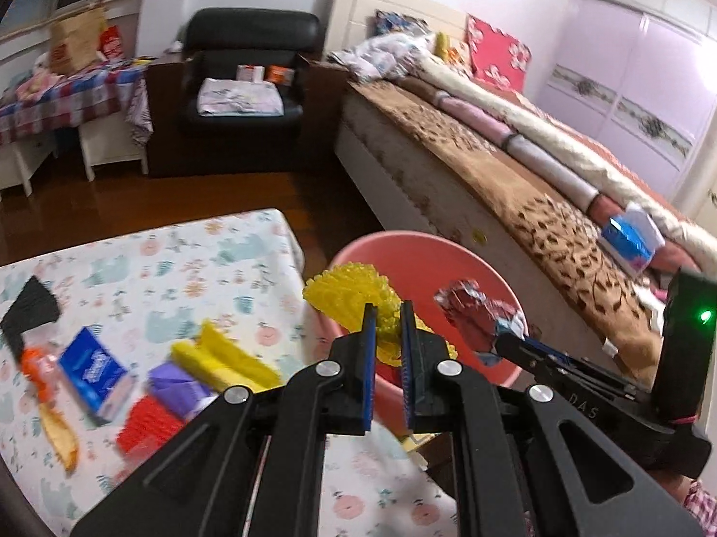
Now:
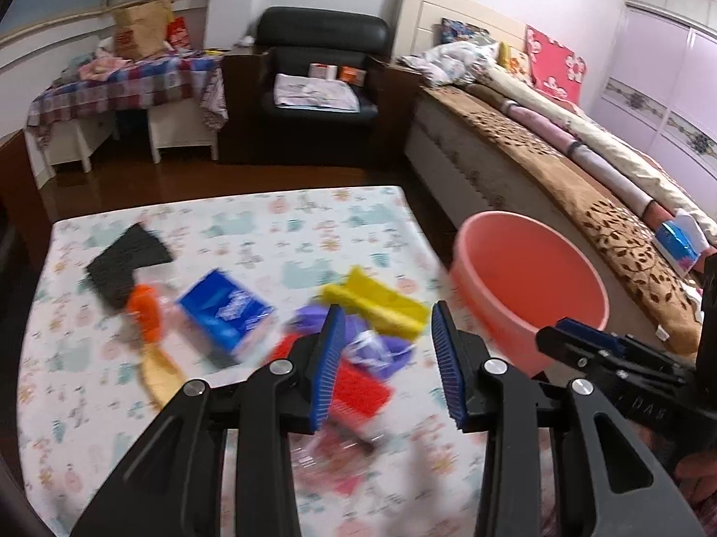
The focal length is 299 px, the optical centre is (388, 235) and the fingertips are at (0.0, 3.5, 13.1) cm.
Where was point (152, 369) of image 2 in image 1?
[49, 425]
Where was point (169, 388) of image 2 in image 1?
[63, 442]
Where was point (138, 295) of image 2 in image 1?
[26, 359]
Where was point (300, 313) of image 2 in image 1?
[151, 376]
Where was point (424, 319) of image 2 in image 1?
[272, 383]
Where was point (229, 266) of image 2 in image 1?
[103, 318]
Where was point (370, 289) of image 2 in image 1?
[221, 345]
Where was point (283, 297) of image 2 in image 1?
[145, 352]
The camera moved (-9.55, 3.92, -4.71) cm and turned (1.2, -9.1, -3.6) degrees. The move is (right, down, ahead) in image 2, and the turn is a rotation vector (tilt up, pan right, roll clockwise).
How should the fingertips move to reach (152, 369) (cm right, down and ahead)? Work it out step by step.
Same point in image 1: (49, 425)
Lens distortion: too large to triangulate
Depth by eye ~ 15.7 cm
Right of the camera ~ -18.1 cm
Down from the camera ~ 10.4 cm
From the fingertips = (right, down, depth) - fingertips = (-18.1, 10.4, 15.7) - (0.0, 3.5, 13.1) = (-18.1, 6.9, 2.6) cm
Between the fingers? no
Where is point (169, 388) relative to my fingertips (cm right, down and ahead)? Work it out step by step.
Same point in image 1: (63, 442)
Lens distortion: too large to triangulate
Depth by eye ~ 15.7 cm
Right of the camera ~ -16.6 cm
Down from the camera ~ 11.6 cm
From the fingertips = (right, down, depth) - fingertips = (-16.6, 11.6, 15.7) - (0.0, 3.5, 13.1) = (-16.6, 8.1, 2.6) cm
Between the fingers? no
